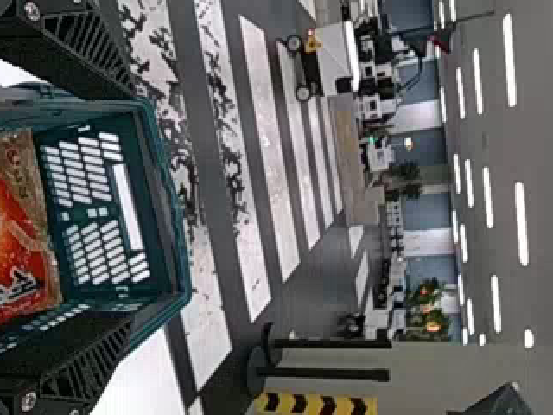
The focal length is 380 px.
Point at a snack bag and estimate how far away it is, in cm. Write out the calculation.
Pixel: (9, 284)
Opposite edges: (8, 134), (8, 319)
Apparent size = 319 - 134 = 185 px
True size ~ 16.0 cm
Depth = focal length * true size / apparent size = 380 * 16.0 / 185 = 32.9 cm
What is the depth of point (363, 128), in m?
9.578
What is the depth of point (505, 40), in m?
5.382
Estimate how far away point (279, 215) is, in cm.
335.9
